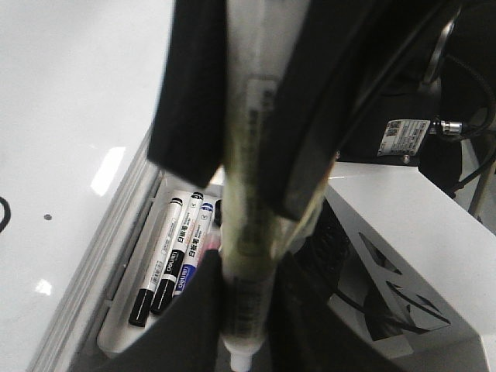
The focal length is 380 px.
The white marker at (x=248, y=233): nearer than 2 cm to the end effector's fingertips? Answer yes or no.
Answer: no
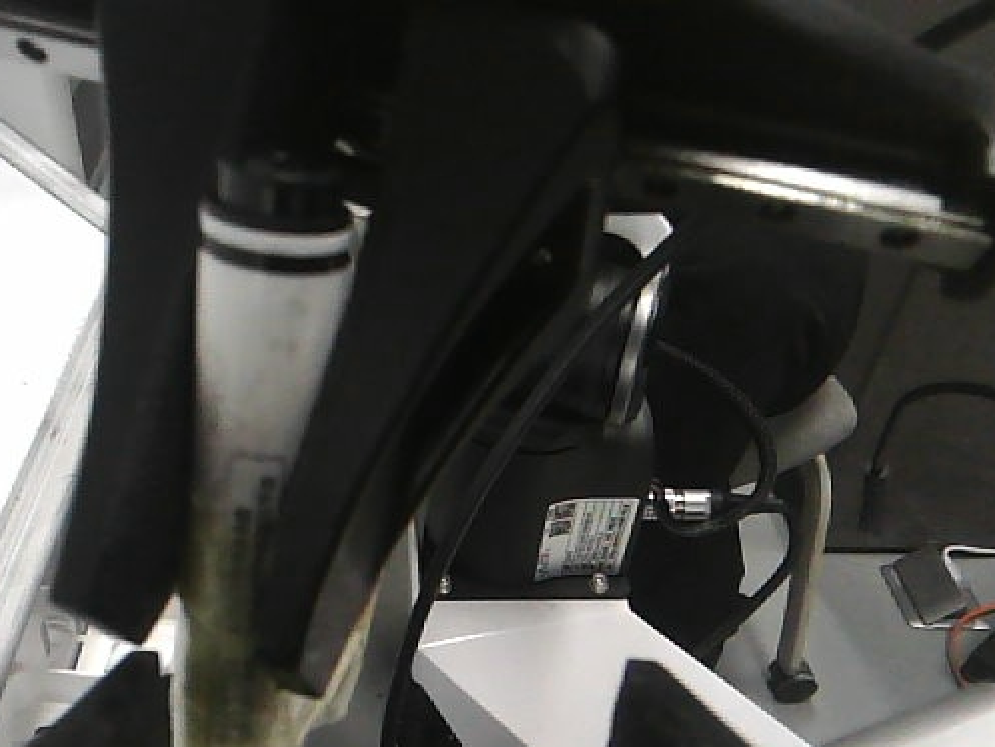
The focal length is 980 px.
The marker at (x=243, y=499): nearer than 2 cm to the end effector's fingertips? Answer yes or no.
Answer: no
